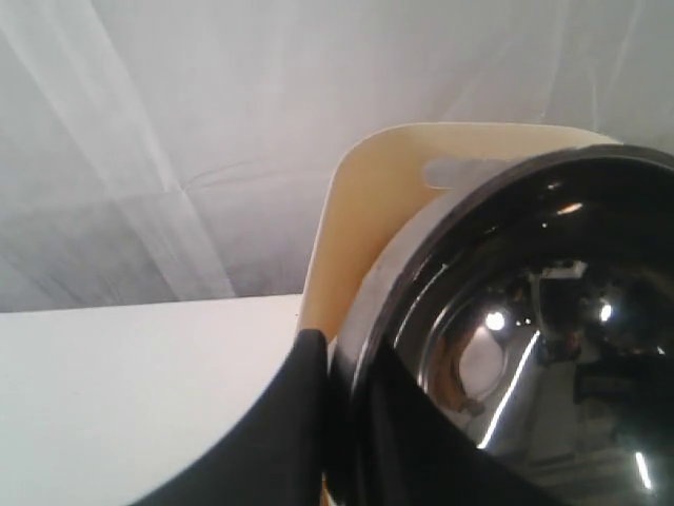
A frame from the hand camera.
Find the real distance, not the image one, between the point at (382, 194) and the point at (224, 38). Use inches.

Approximately 5.5 inches

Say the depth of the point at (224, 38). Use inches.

Approximately 13.0 inches

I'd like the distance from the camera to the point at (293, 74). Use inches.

Approximately 13.8 inches

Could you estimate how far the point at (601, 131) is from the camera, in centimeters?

Approximately 38.9 centimeters

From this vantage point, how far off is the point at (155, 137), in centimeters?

Approximately 38.6 centimeters

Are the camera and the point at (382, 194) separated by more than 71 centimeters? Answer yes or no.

No

